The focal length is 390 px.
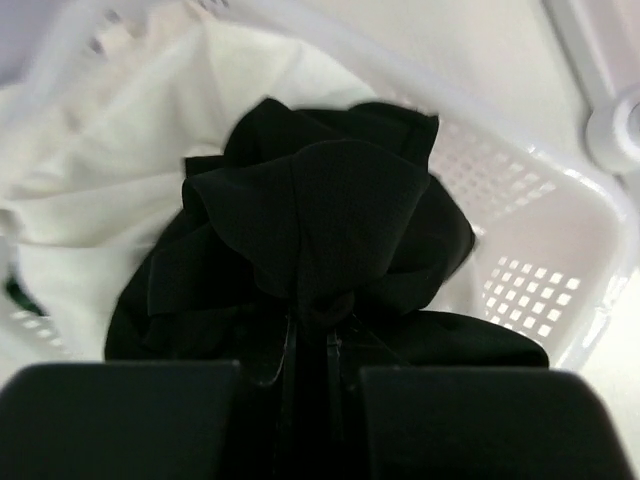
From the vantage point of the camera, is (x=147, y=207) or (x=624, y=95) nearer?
(x=147, y=207)

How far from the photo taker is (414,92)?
0.662ft

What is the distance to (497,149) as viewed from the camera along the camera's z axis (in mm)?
203

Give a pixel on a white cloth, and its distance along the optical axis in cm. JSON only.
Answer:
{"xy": [90, 200], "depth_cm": 17.3}

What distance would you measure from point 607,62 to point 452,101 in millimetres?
161

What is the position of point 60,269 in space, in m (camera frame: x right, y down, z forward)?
(-0.113, 0.011, 0.167)

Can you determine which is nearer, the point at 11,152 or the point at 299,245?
the point at 299,245

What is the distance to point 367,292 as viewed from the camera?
11.3 cm

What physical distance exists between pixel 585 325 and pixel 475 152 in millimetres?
106

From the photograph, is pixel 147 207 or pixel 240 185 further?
pixel 147 207

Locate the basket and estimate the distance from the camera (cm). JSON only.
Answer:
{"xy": [560, 300], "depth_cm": 21.0}

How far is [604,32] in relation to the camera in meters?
0.27

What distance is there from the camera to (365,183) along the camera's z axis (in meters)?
0.11

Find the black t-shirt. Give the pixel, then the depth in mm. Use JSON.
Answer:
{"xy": [320, 220], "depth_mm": 103}

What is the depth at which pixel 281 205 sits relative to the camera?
10.9 cm

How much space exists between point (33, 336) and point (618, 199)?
0.34 m

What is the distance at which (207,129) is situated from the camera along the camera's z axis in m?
0.22

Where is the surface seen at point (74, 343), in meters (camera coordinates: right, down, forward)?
(-0.116, 0.047, 0.181)

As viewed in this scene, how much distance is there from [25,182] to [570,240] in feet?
0.88

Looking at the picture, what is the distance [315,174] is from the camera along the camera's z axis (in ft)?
0.36
